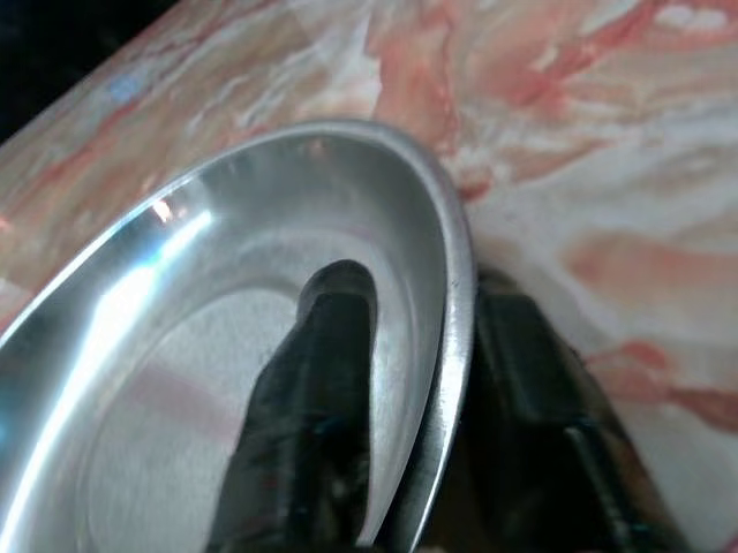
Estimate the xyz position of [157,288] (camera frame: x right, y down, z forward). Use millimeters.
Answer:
(-93, 7, 206)

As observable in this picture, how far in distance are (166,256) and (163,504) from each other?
0.350 feet

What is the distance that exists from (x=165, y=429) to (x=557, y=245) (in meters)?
0.140

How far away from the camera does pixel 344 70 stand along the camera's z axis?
259mm

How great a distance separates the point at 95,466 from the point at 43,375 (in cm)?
5.1

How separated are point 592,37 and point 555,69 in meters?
0.019

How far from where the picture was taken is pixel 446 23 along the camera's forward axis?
0.233 m

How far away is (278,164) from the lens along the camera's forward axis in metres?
0.182

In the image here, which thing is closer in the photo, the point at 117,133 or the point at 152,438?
the point at 152,438

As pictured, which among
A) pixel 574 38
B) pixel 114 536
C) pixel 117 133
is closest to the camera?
pixel 114 536

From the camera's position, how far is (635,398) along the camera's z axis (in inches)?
3.68

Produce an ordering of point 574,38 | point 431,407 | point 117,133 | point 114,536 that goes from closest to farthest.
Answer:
point 431,407 → point 114,536 → point 574,38 → point 117,133

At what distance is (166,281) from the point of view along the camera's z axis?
20.5cm

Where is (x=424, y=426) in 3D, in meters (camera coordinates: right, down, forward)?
(0.009, 0.024, 0.072)

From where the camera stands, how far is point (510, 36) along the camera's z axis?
0.198 meters

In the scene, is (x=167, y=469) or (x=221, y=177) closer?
(x=167, y=469)

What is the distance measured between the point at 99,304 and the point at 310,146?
120 mm

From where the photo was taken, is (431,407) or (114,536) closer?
(431,407)

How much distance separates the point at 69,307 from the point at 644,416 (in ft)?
0.703

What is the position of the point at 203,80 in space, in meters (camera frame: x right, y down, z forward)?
(-0.136, -0.162, 0.387)

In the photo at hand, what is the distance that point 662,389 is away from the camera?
9.2 cm

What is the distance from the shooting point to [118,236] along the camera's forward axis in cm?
20.6

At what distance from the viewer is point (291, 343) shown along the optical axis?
7.4 cm
